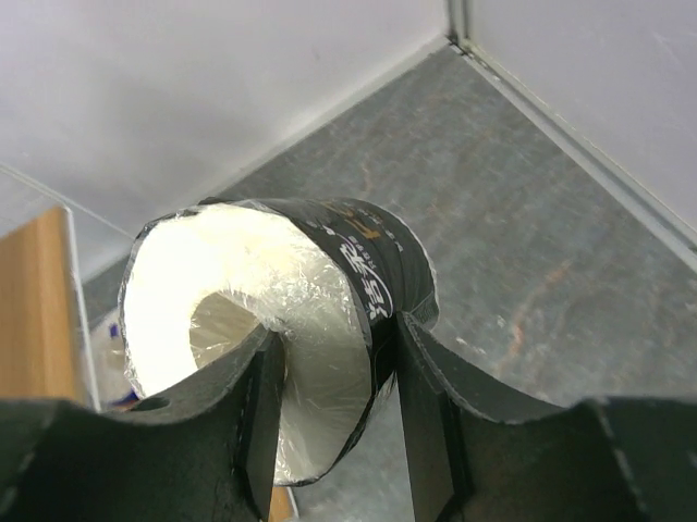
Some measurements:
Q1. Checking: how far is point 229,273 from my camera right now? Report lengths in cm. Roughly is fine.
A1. Close to 13 cm.

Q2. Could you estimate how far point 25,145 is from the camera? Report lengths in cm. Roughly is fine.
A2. Close to 50 cm.

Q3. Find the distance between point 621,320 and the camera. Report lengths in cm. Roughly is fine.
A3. 43 cm.

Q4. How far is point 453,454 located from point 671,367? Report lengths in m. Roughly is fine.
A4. ~0.45 m

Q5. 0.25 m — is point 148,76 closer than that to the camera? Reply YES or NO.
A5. NO

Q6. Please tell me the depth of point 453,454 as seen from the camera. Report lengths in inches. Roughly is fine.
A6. Maybe 3 in.

